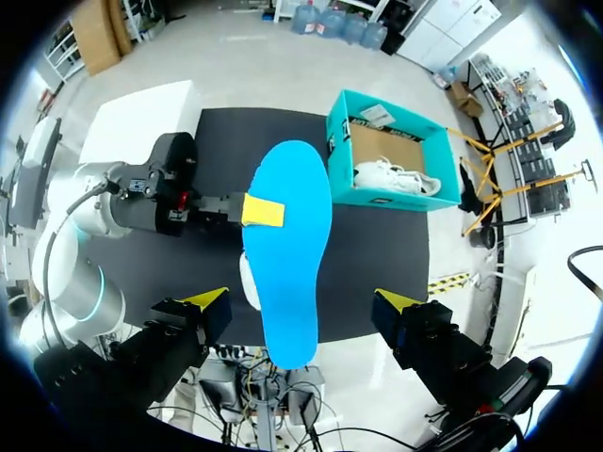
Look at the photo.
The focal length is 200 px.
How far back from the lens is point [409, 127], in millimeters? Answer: 566
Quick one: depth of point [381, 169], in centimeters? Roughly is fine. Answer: 52
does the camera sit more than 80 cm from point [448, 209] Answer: yep
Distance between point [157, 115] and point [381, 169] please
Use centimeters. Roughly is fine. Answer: 62
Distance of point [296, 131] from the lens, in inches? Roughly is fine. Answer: 22
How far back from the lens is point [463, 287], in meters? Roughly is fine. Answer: 1.58
